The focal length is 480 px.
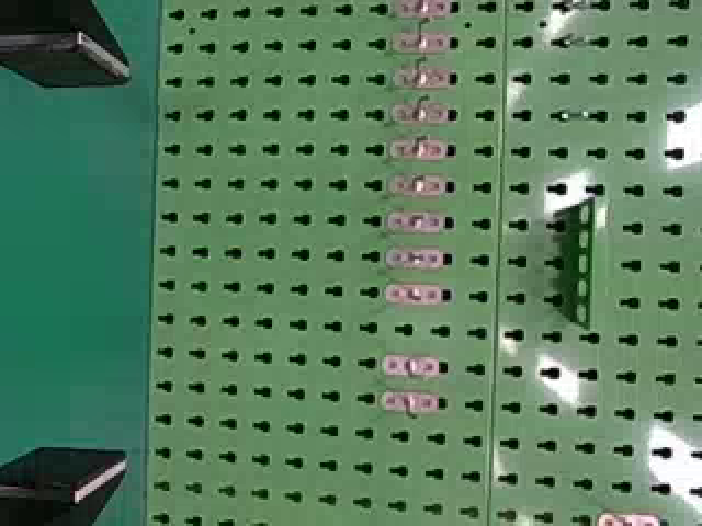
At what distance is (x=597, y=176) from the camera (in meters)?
0.627

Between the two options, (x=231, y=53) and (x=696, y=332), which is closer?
(x=696, y=332)

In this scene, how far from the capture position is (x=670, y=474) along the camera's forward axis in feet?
2.015

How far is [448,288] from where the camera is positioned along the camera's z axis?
0.651 m

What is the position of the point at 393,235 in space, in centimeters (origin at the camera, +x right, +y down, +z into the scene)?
(6.0, -3.8, 66.4)

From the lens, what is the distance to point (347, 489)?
67.1cm

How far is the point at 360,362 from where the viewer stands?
697 millimetres

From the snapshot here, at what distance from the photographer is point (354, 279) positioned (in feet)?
2.199

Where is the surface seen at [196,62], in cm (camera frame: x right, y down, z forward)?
(-22.7, -29.5, 70.1)

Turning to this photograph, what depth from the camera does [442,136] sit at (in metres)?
0.655

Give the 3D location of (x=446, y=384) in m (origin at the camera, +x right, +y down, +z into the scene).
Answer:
(0.132, 0.169, 0.653)

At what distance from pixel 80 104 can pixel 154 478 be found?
21.03 inches

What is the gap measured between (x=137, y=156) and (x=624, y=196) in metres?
0.672

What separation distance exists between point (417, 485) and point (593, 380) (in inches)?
11.29

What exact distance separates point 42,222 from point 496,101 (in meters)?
0.585

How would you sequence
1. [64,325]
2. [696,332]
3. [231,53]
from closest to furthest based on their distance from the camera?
1. [64,325]
2. [696,332]
3. [231,53]

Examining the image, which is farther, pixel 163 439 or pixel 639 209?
pixel 163 439

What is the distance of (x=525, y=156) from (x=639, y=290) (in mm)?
237

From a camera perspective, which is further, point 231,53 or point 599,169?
point 231,53

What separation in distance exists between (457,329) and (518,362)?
9.4cm

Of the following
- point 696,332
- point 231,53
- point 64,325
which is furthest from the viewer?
point 231,53

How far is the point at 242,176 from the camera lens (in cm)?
69.2

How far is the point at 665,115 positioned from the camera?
0.634m
